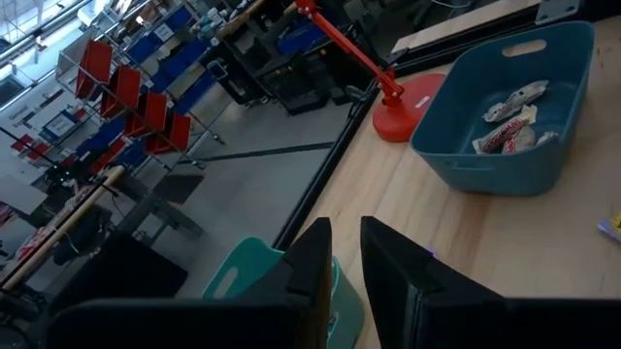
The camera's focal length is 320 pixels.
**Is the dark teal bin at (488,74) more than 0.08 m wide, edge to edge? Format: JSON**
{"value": true}

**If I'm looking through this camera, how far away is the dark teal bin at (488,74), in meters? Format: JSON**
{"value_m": 0.427}

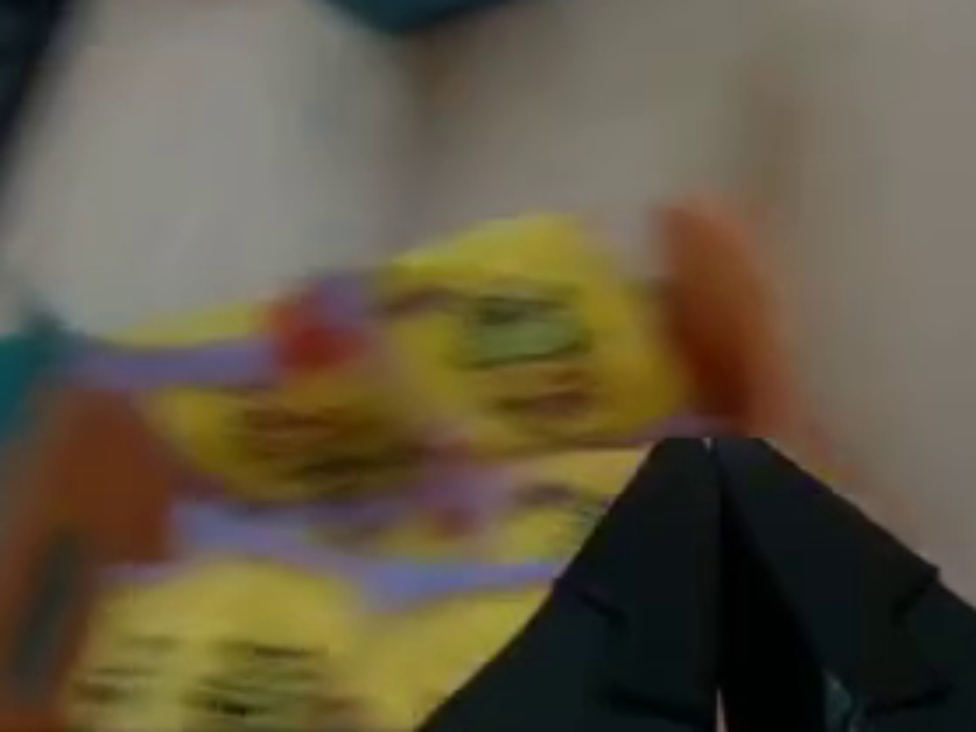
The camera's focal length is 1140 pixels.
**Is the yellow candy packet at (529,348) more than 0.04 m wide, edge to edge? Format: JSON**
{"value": true}

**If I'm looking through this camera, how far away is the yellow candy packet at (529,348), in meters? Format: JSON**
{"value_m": 0.259}

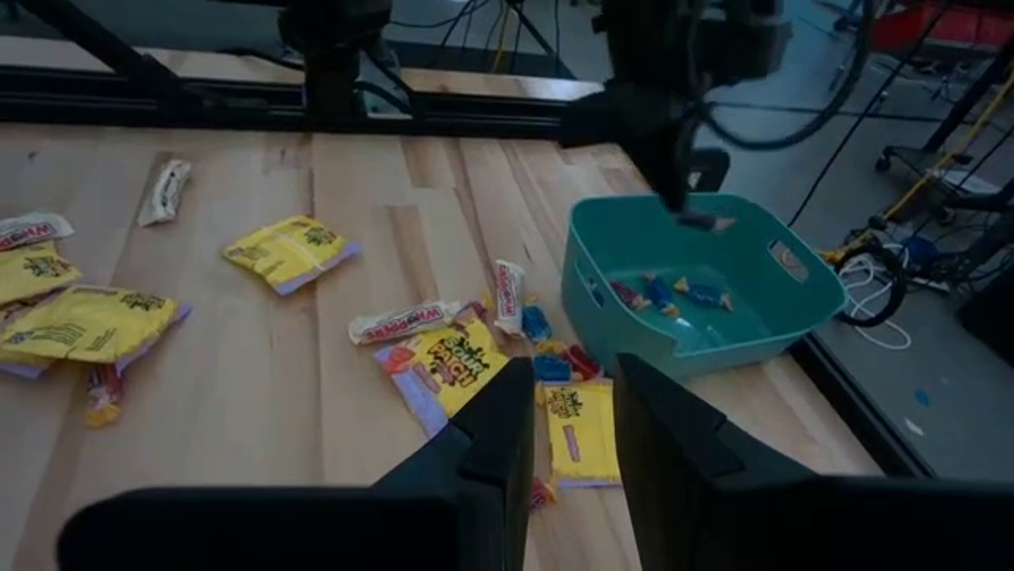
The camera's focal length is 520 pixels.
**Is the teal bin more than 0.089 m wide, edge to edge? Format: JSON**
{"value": true}

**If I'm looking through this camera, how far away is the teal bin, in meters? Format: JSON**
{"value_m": 0.472}

